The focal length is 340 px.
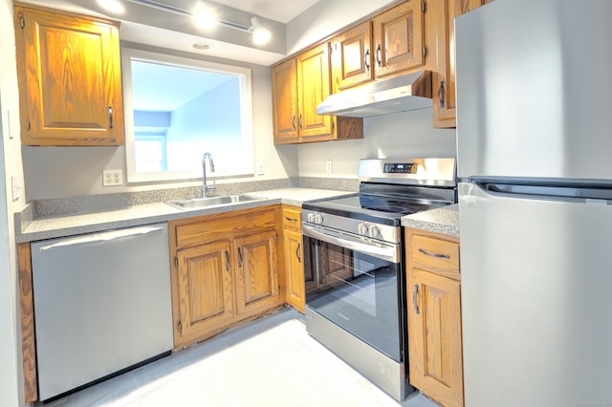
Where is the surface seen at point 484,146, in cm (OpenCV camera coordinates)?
(60, -19, 114)

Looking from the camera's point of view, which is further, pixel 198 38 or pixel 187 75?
pixel 187 75

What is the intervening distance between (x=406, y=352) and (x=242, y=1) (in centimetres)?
248

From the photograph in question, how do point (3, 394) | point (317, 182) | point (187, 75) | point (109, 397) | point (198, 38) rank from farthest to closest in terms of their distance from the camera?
point (187, 75), point (317, 182), point (198, 38), point (109, 397), point (3, 394)

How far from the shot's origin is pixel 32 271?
1614 mm

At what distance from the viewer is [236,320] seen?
2.36 m

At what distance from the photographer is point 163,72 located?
173 inches

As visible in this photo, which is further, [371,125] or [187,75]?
[187,75]

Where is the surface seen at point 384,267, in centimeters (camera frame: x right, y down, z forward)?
(39, 31, 166)

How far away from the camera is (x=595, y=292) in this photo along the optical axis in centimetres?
93

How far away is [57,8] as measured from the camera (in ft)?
6.11

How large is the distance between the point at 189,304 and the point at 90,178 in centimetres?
107

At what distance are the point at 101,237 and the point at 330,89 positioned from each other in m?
1.73

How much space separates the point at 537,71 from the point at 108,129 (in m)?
2.14

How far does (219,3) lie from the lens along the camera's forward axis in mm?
2414

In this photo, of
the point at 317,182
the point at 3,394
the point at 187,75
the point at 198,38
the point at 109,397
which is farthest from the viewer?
the point at 187,75

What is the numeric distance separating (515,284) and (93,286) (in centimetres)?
192

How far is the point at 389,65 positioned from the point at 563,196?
1.30 meters

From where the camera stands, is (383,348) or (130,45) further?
(130,45)

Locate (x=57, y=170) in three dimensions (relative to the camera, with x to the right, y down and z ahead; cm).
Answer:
(-156, -21, 213)

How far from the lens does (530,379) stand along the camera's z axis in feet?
3.60

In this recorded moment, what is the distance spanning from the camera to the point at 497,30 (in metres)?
1.08

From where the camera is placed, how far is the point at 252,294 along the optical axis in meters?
2.44
